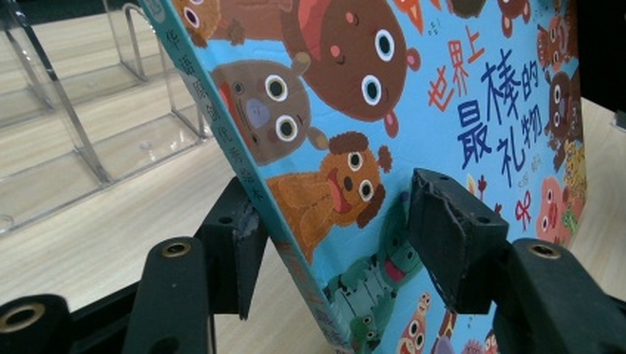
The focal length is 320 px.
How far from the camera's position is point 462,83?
140mm

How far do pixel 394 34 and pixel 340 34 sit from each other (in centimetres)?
2.3

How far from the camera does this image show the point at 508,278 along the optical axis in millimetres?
66

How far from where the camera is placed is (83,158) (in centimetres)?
23.4

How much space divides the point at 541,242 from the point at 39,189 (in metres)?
0.27

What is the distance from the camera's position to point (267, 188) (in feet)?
0.24

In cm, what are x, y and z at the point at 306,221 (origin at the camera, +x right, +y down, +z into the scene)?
(-0.2, 1.1, 8.1)

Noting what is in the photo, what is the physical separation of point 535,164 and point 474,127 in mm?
87

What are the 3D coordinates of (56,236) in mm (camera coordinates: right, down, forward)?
(-158, 37, 196)

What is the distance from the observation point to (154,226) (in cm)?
21.0

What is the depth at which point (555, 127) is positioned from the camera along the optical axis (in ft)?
0.75

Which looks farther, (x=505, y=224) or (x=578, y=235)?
(x=578, y=235)

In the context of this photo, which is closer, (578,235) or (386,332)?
(386,332)

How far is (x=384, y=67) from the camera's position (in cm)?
9.8

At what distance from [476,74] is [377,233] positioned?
0.10 meters

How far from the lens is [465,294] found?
74 mm

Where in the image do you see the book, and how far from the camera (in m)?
[445, 89], 0.128 m

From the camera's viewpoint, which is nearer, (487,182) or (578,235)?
(487,182)
